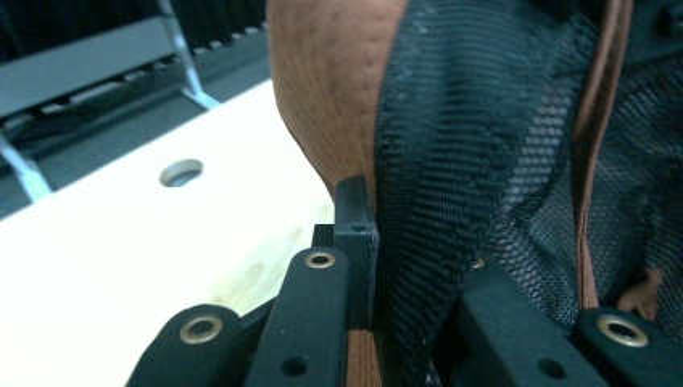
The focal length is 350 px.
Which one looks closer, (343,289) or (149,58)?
(343,289)

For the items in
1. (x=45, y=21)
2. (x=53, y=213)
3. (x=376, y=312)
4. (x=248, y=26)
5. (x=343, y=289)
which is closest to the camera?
(x=343, y=289)

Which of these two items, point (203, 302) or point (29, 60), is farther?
point (29, 60)

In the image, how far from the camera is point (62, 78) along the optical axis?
132.2cm

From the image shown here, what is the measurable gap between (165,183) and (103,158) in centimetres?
130.8

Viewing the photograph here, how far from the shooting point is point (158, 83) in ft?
6.108

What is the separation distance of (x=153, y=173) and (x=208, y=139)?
0.251 ft

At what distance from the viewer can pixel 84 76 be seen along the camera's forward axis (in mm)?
1374

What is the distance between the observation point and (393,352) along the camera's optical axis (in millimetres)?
78

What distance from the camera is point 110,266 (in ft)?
1.011

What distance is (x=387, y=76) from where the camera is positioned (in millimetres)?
88

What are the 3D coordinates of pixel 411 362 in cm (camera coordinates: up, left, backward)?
(-3.5, -1.5, -7.3)

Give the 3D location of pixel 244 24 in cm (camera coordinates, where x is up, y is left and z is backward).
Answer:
(103.4, 59.9, -213.2)

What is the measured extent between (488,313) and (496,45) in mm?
59

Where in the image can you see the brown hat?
(331, 81)

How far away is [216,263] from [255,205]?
2.80 inches

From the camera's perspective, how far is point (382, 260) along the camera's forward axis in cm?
8.4

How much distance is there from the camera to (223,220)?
339 mm
